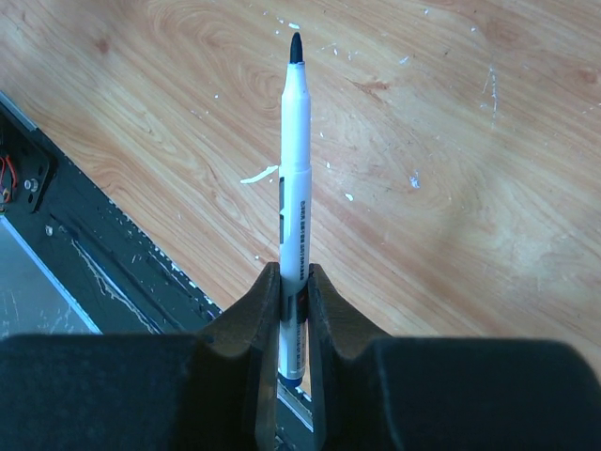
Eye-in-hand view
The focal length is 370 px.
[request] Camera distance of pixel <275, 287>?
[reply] It's 11.6 centimeters away.
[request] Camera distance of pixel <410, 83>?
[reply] It's 22.2 centimeters away.
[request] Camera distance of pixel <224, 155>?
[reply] It's 28.5 centimeters away.
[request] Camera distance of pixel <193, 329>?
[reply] It's 31.2 centimeters away.
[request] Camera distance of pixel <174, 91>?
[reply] It's 30.2 centimeters away.
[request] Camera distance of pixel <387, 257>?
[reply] It's 23.6 centimeters away.
